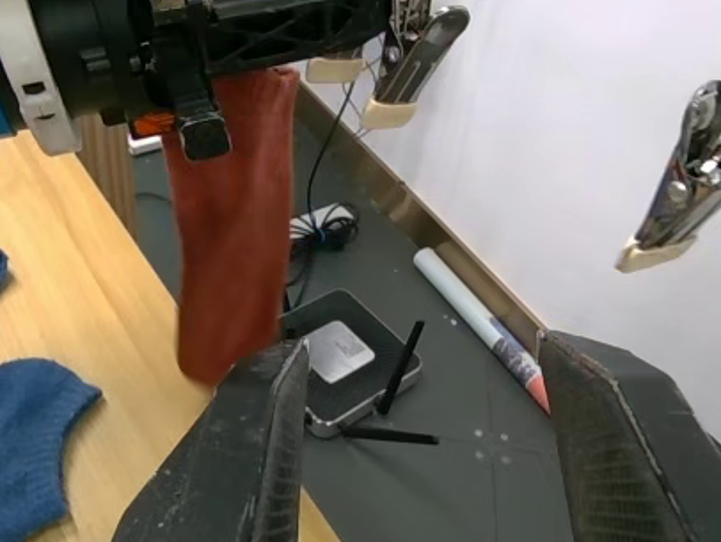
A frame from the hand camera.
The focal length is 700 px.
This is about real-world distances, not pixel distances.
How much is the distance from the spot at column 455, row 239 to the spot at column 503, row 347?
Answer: 22.7 cm
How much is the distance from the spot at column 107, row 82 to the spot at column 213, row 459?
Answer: 15.7 cm
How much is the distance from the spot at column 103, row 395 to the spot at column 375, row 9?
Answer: 25.0 cm
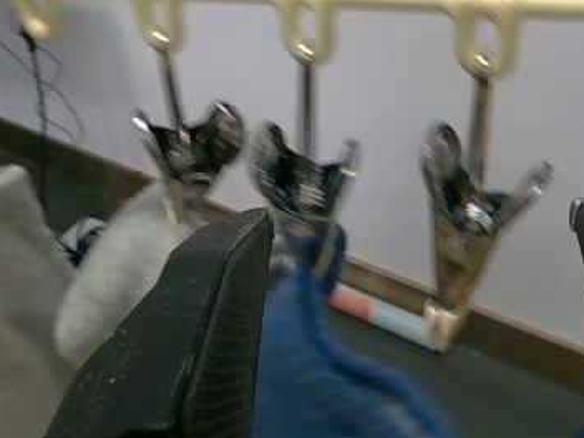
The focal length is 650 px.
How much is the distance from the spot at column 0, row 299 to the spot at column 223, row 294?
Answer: 19.6 cm
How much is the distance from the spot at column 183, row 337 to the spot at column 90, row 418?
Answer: 1.2 cm
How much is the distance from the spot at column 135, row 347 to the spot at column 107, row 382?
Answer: 0.5 cm
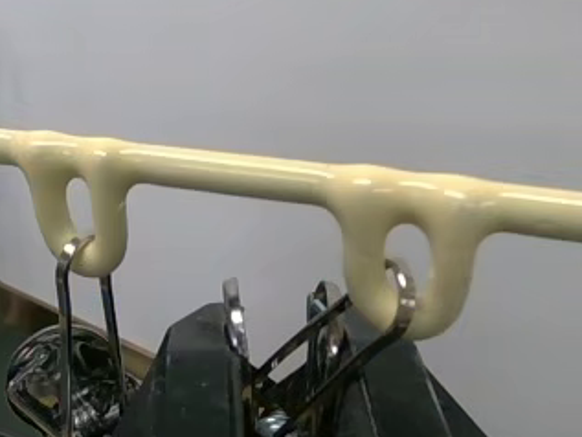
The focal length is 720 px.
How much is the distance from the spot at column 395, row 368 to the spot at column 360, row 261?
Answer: 1.5 cm
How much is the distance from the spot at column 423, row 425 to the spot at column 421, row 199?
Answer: 2.3 cm
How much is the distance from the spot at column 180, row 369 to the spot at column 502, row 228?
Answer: 3.6 cm
